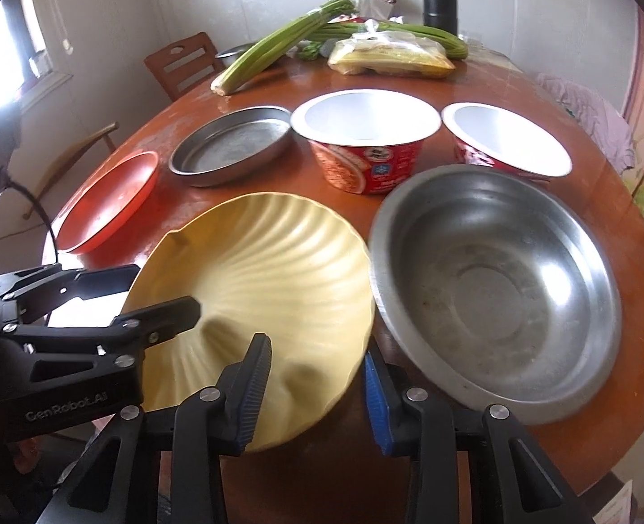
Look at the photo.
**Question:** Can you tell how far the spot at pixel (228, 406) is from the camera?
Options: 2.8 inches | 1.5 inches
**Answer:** 2.8 inches

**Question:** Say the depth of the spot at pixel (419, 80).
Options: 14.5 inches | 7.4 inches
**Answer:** 14.5 inches

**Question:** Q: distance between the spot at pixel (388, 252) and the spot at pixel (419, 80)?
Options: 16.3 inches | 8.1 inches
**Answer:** 16.3 inches

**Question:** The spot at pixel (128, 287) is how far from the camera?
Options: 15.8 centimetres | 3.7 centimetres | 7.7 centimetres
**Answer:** 15.8 centimetres

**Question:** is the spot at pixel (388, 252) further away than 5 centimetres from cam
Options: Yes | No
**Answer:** Yes

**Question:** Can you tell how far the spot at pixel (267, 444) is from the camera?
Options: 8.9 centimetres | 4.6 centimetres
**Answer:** 8.9 centimetres

